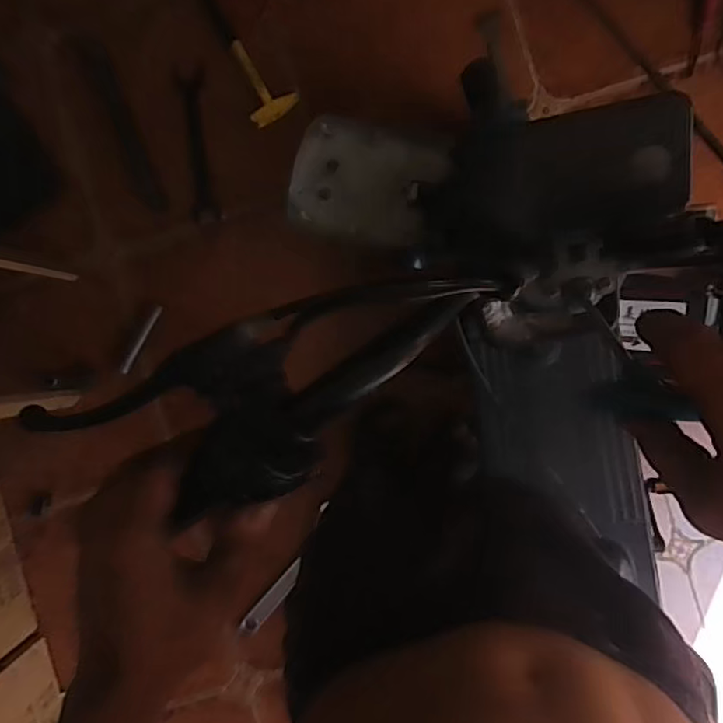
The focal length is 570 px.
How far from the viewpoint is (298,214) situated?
2.808 ft

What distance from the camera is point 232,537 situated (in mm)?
294

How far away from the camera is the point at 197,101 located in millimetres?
1132

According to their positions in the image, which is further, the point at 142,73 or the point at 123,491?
the point at 142,73

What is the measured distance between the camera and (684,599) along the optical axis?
3.974 ft

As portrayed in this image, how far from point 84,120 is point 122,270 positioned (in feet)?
1.006

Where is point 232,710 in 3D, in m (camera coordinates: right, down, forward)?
(-0.280, 0.760, 1.232)

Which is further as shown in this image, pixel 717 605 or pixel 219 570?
pixel 717 605

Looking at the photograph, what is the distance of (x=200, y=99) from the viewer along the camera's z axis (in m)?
1.131

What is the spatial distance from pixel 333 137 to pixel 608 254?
1.766ft

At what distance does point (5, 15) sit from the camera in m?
1.150

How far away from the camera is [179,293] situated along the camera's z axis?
47.83 inches

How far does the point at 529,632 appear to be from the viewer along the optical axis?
14.76 inches

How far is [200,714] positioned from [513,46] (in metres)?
1.569

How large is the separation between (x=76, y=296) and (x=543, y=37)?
1.102 metres

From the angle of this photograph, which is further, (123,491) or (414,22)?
(414,22)

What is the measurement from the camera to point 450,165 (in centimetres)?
83.4

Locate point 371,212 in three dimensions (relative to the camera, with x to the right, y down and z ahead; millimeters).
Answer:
(16, -228, 867)

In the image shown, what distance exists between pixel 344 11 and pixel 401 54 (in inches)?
5.77

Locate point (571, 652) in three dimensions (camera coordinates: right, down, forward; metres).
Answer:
(0.132, 0.183, 0.357)

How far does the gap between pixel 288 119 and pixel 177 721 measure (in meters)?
1.297
